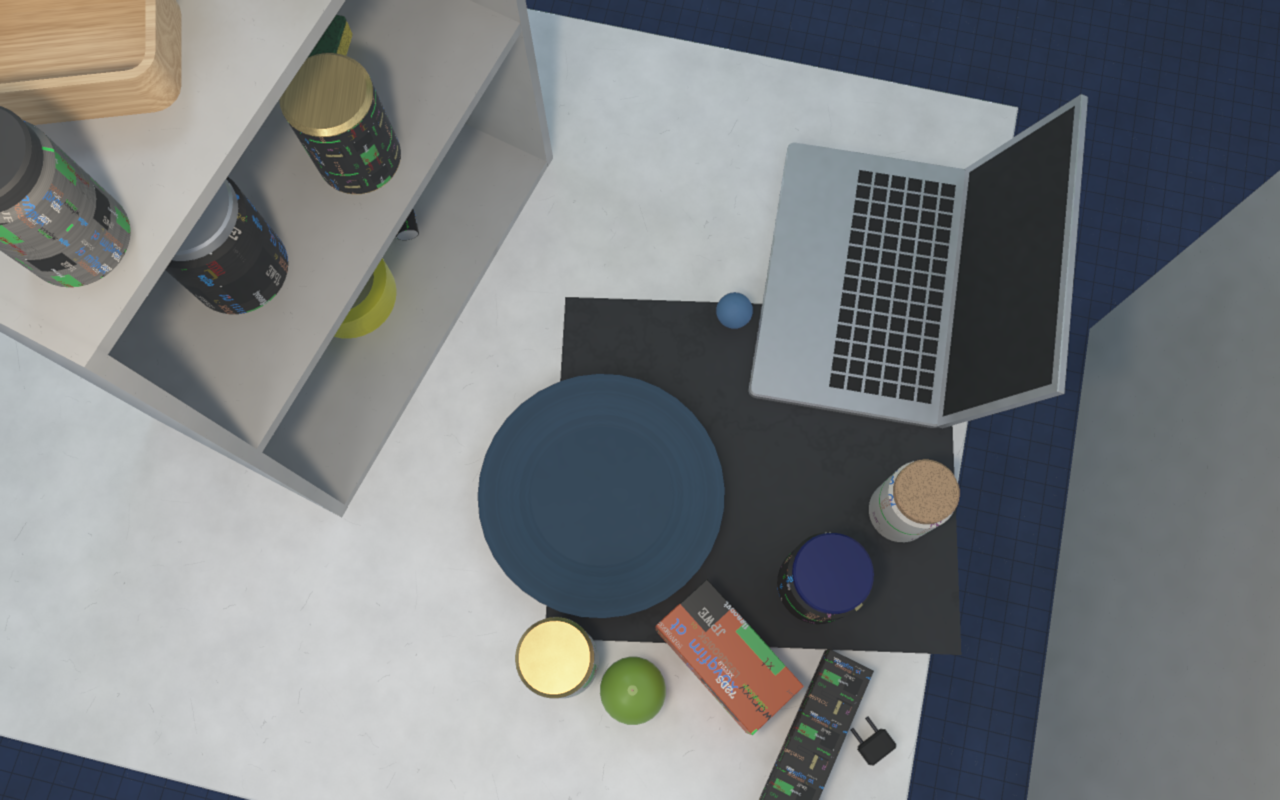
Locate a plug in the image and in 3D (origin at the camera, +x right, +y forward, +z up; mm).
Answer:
(875,744), at (234, 1076, -342)

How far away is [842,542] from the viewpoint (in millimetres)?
1029

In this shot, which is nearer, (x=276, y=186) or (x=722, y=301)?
(x=276, y=186)

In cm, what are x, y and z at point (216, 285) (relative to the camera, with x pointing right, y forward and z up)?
(-33.3, 85.3, 9.0)

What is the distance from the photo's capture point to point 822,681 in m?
1.072

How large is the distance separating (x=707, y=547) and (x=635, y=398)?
0.585 ft

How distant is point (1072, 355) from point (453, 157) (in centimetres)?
113.9

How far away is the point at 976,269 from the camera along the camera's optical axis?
3.830ft

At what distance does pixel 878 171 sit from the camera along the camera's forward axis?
1244 millimetres

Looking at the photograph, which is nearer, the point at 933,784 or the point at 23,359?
the point at 23,359

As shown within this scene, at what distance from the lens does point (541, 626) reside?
1.015 meters

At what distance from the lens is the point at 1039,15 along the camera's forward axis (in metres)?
2.020

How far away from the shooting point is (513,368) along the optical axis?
119.9cm

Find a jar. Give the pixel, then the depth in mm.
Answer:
(825, 578), 1020 mm

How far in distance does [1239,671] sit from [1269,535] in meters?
0.146

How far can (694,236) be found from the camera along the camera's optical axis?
4.067ft

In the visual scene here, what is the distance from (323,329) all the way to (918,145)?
28.72 inches

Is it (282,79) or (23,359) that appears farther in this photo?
(23,359)

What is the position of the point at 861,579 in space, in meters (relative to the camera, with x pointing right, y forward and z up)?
(0.208, 1.020, -0.169)
